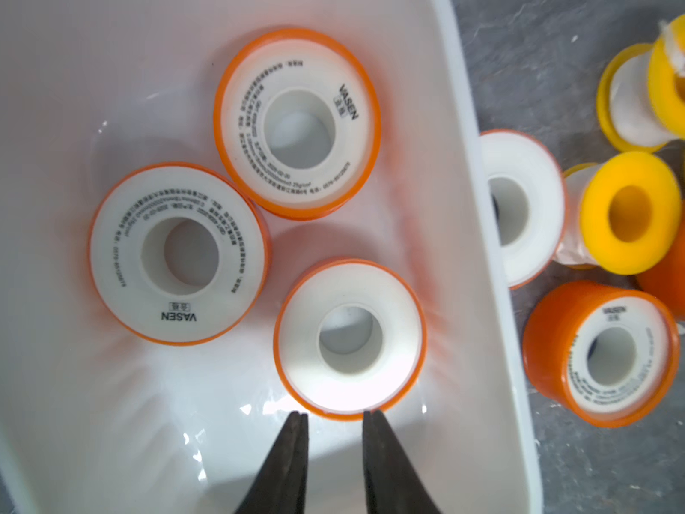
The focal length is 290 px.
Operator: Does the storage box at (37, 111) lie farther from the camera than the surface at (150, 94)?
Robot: no
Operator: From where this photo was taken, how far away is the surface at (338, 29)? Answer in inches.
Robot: roughly 4.7 inches
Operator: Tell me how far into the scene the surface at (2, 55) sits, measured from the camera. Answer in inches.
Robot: roughly 3.5 inches
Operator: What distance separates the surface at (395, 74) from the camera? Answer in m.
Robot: roughly 0.113 metres
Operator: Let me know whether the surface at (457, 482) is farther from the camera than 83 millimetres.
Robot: yes
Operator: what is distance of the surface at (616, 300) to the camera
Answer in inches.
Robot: roughly 6.0 inches
